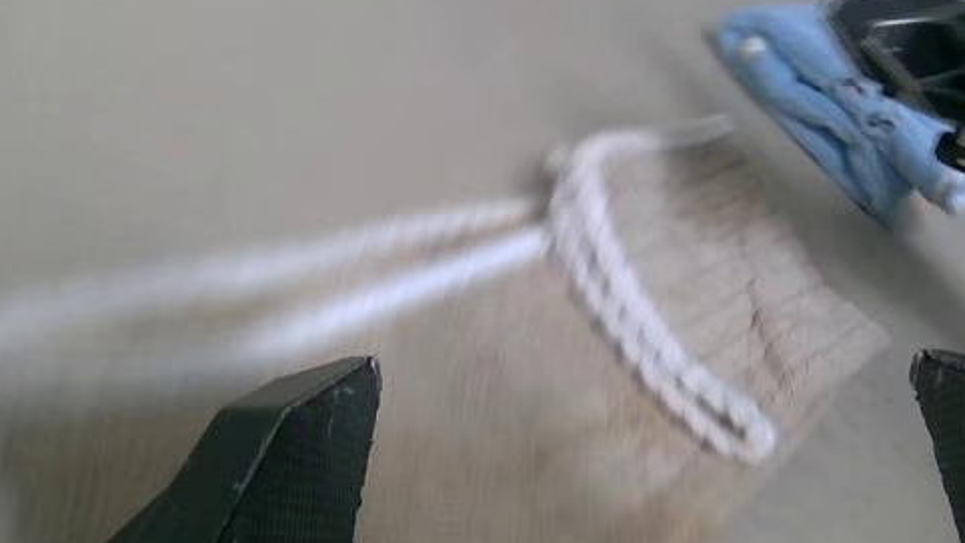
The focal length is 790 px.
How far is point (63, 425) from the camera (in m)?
0.144
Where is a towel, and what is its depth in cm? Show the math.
Location: (877, 149)
Edge pixels: (748, 10), (950, 213)
Size in the image = sqrt((950 - 748)^2 + (213 - 10)^2) = 286 px
Real size: about 16.5 cm
Depth = focal length * real size / size in the image = 790 * 16.5 / 286 = 45.6 cm
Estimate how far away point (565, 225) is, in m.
0.257
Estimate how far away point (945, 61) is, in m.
0.209
